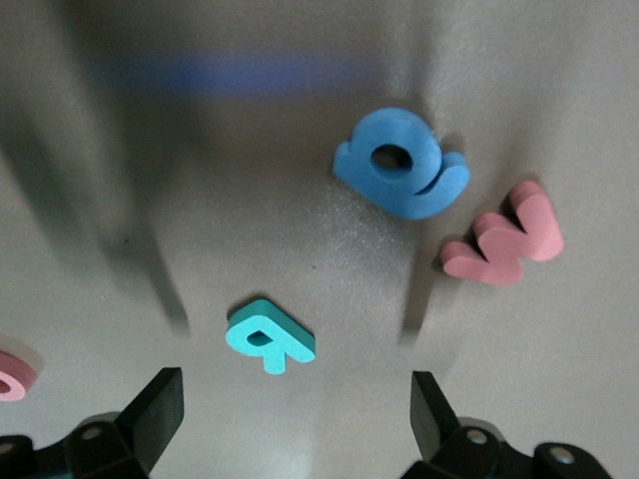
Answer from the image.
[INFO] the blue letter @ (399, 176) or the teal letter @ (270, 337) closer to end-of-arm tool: the teal letter
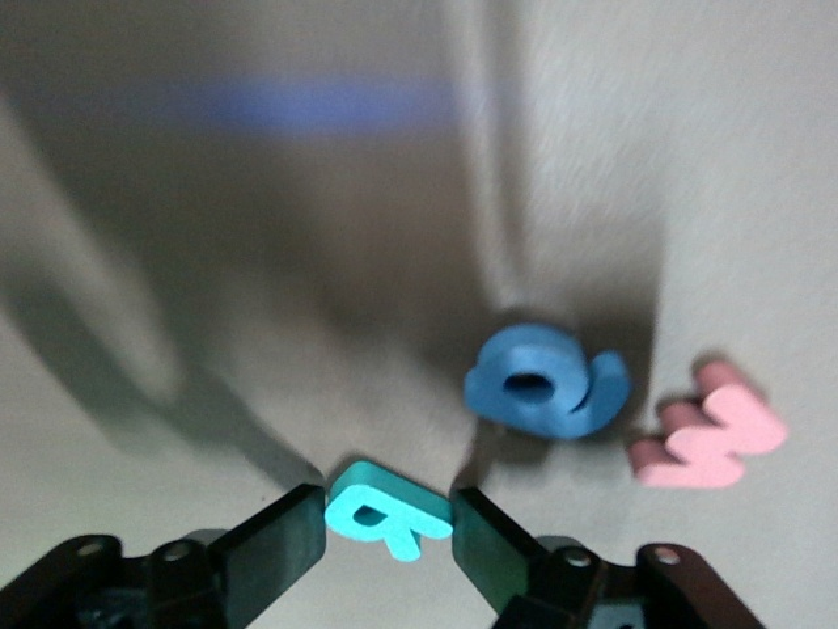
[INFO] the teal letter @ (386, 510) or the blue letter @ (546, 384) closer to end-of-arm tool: the teal letter
